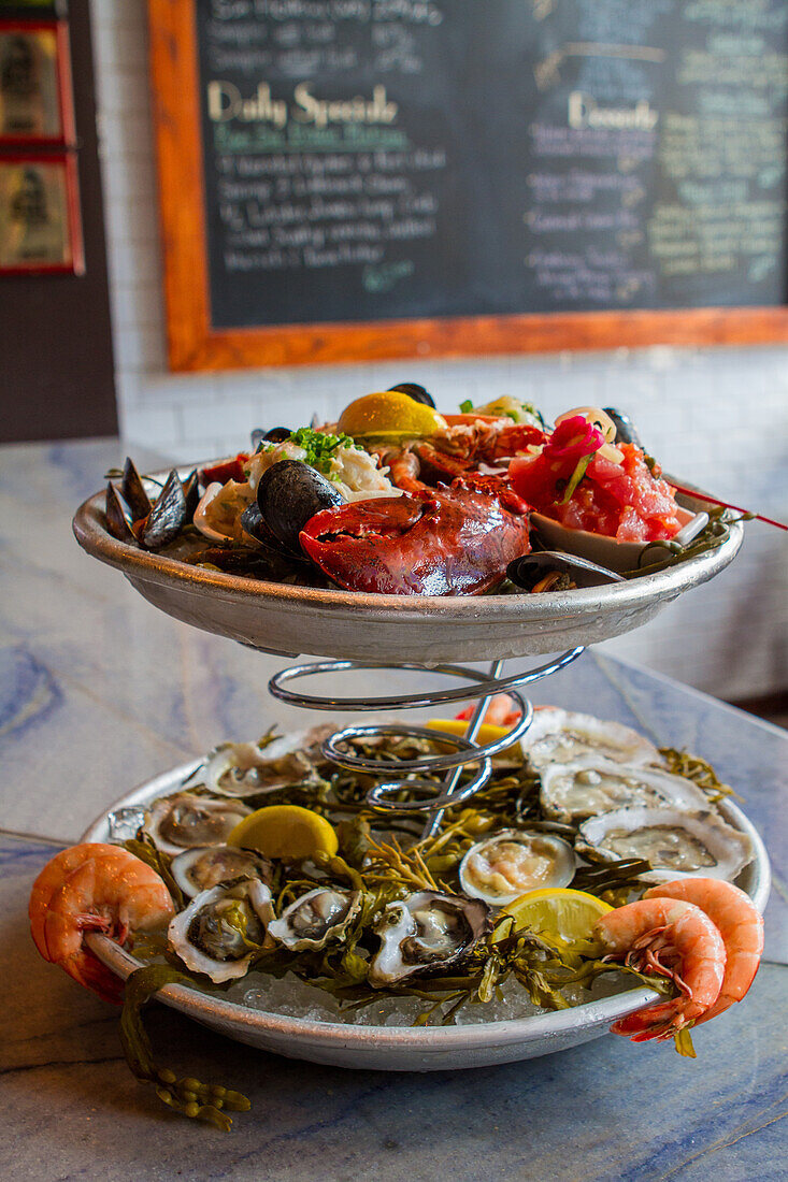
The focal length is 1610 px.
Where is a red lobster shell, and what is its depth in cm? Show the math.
Position in the image: (420, 541)
Opposite edges: (304, 550), (527, 533)
Apparent span = sqrt((527 - 304)**2 + (550 - 533)**2) = 224 px
Actual span ~ 10.7 cm
Depth = focal length * actual span / apparent span = 1610 * 10.7 / 224 = 76.9 cm
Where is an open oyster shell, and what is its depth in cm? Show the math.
Position in the image: (669, 841)
Opposite edges: (581, 830), (754, 853)
Apparent span = sqrt((754 - 581)**2 + (853 - 830)**2) = 175 px
Actual span ~ 10.0 cm
Depth = focal length * actual span / apparent span = 1610 * 10.0 / 175 = 92.0 cm
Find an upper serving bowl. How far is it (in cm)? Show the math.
Position in the image: (396, 613)
Opposite edges: (79, 542), (727, 565)
Apparent span = sqrt((727 - 79)**2 + (565 - 542)**2) = 648 px
Actual span ~ 30.2 cm
Depth = focal length * actual span / apparent span = 1610 * 30.2 / 648 = 75.0 cm
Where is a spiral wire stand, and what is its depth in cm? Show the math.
Position in the image: (425, 765)
Opposite edges: (275, 696), (527, 730)
Apparent span = sqrt((527 - 275)**2 + (730 - 696)**2) = 254 px
Actual span ~ 14.1 cm
Depth = focal length * actual span / apparent span = 1610 * 14.1 / 254 = 89.4 cm
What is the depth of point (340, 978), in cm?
80.0
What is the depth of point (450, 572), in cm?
77.2
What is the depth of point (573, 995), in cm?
80.3
